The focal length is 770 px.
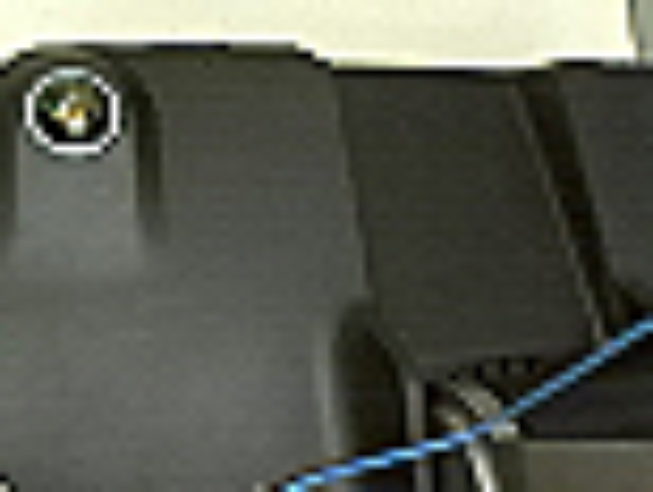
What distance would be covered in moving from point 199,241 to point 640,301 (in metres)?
0.319

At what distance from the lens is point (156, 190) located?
1.546 feet

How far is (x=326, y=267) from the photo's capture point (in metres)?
0.483

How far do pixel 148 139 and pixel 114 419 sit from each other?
0.166 metres

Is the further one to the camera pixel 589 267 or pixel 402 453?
pixel 589 267

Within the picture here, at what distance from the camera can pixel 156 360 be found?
1.462ft

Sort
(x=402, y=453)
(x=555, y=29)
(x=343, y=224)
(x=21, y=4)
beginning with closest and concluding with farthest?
(x=402, y=453) → (x=343, y=224) → (x=21, y=4) → (x=555, y=29)

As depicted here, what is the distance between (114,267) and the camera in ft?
1.489

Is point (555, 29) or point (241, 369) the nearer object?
point (241, 369)

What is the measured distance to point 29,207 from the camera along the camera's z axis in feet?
1.468

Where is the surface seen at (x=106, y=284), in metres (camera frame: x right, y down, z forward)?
(-0.126, 0.021, 0.450)

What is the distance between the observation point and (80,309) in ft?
1.456

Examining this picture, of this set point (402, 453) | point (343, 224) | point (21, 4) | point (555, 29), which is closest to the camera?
point (402, 453)

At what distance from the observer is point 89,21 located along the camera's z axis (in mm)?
767

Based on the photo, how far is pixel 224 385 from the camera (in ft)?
1.469

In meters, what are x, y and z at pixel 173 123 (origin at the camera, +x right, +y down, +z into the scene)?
(-0.095, -0.078, 0.484)

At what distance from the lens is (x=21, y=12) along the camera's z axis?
2.449ft

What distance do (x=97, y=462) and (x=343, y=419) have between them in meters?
0.135

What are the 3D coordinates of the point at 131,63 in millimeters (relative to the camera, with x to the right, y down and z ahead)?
(-122, -116, 485)

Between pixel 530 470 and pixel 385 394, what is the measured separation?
10.4 centimetres

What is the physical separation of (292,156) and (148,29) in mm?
365

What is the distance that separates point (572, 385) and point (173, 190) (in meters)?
0.260
